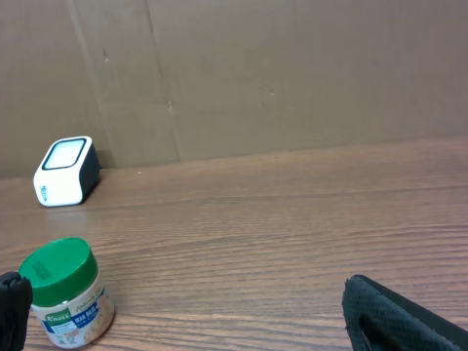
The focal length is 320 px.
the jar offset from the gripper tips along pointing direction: 12.9cm
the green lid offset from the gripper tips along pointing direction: 14.6cm
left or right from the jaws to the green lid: left
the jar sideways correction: left 10.5cm
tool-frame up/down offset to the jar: down 14.5cm
